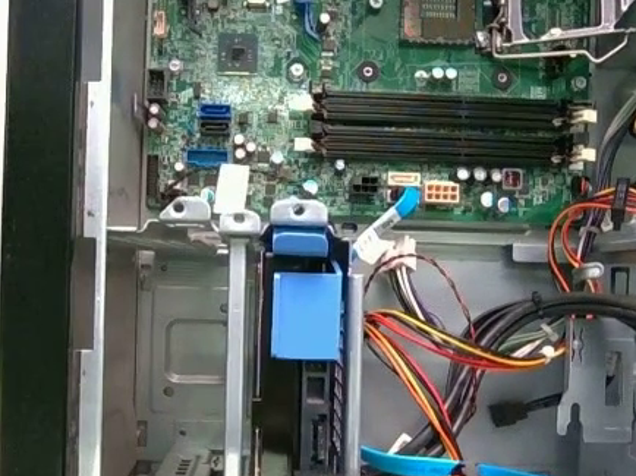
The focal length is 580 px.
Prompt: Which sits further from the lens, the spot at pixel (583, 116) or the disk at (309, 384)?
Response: The farther one is the spot at pixel (583, 116).

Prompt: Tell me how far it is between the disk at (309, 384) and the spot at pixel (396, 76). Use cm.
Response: My estimate is 20.7 cm.

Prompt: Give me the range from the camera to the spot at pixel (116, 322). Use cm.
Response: Its depth is about 27.5 cm.

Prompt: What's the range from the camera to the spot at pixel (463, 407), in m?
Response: Its depth is about 0.273 m.

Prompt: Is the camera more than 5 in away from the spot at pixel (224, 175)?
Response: Yes

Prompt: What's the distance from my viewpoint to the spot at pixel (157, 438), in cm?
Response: Its depth is about 31.9 cm.

